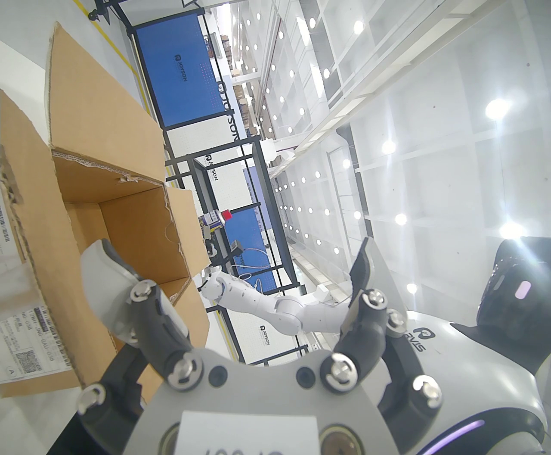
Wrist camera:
Query: The box at pixel 108,180 vs the point at 366,112: is the first one farther from the camera?
Result: no
Query: What distance is there between the box at pixel 108,180 and the point at 379,150, in meters? No need to be exact.
Result: Just about 5.0 m.
Query: Give me the depth of the point at 245,308. Use meters. No need to be exact.
Result: Approximately 0.8 m.
Query: how far is the point at 79,203 from the point at 406,211 in real life
Use meters. No need to be exact.
Result: approx 4.9 m
Query: Find the depth of the point at 379,150. Use meters. No need to be exact.
Result: About 4.3 m.
